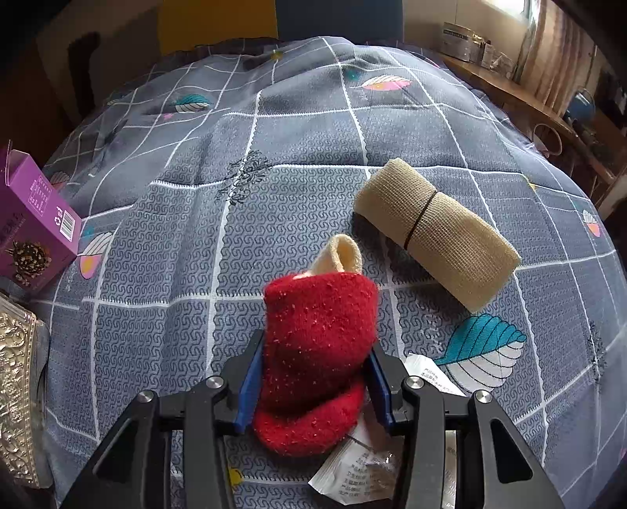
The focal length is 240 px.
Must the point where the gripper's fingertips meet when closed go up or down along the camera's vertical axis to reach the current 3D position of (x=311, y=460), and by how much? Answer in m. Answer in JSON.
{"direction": "down", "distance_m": 0.056}

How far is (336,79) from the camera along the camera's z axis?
0.24 metres

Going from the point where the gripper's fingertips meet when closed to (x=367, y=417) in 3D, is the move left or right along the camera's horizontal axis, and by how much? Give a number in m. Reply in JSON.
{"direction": "right", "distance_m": 0.022}

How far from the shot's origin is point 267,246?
151mm

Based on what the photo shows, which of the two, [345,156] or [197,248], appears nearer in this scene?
[197,248]

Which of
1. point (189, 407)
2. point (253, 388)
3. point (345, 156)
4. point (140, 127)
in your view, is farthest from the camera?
point (140, 127)

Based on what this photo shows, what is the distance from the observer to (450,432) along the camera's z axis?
7.0 centimetres

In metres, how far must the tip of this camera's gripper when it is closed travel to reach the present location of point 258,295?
0.04

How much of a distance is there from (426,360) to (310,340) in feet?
0.22

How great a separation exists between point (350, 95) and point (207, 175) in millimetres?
193

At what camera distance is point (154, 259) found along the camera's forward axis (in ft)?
0.49

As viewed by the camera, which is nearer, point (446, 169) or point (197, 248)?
point (197, 248)

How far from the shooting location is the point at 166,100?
29.2 cm

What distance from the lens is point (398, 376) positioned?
80 millimetres

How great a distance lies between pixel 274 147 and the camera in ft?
0.65

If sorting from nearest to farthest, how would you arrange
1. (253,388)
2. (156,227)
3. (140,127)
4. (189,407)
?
(189,407)
(253,388)
(156,227)
(140,127)

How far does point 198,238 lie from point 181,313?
55 millimetres

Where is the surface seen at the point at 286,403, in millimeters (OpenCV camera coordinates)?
(-11, 57, 94)

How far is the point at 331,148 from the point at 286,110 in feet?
0.31

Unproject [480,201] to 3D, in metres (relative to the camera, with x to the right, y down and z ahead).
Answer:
(0.146, -0.062, 0.165)

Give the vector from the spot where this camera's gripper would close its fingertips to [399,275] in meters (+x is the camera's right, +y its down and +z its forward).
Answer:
(0.052, -0.035, 0.011)

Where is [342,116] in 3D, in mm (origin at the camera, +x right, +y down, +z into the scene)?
(32, -164, 212)

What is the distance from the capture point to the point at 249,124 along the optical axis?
0.711 ft

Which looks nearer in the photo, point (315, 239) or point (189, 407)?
point (189, 407)

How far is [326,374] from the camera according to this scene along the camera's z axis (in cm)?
8.9

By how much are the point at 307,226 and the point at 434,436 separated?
0.14 meters

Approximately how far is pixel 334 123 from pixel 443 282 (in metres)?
0.18
